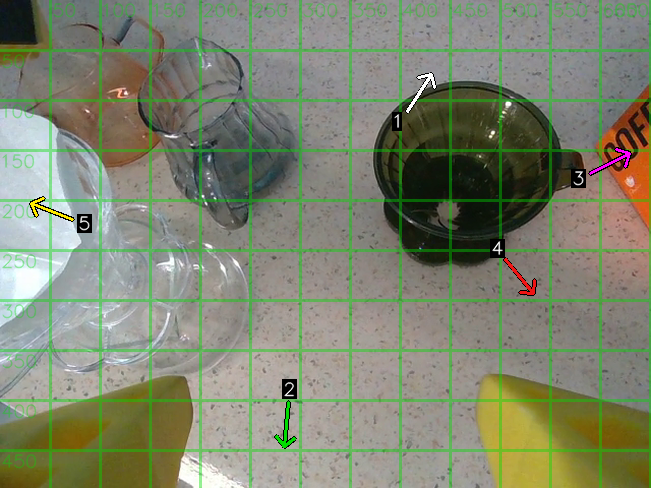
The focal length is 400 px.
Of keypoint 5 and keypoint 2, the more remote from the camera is keypoint 2.
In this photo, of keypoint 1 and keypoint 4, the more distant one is keypoint 1.
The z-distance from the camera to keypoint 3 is 270 millimetres.
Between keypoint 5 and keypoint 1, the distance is 317 millimetres.
